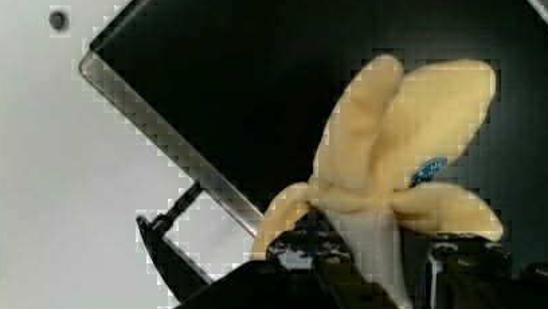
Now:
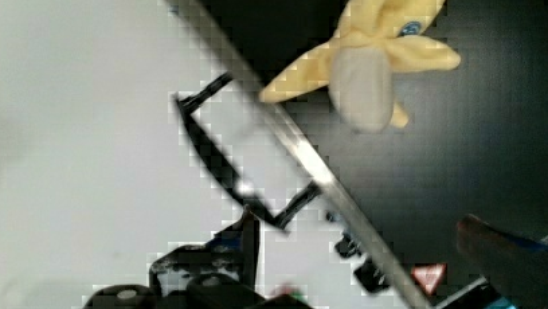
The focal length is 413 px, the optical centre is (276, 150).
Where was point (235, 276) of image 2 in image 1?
on the gripper
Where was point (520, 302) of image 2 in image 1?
on the gripper
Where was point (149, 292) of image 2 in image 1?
on the gripper
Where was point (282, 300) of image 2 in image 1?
on the gripper
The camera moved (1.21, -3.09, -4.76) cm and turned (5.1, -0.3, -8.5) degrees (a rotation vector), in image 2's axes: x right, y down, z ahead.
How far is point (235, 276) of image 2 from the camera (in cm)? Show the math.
Match in image 1: it moves with the camera, so can't triangulate
Estimated depth ≈ 11.0 cm
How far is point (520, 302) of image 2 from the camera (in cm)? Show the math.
Match in image 1: it moves with the camera, so can't triangulate
Estimated depth ≈ 12.7 cm
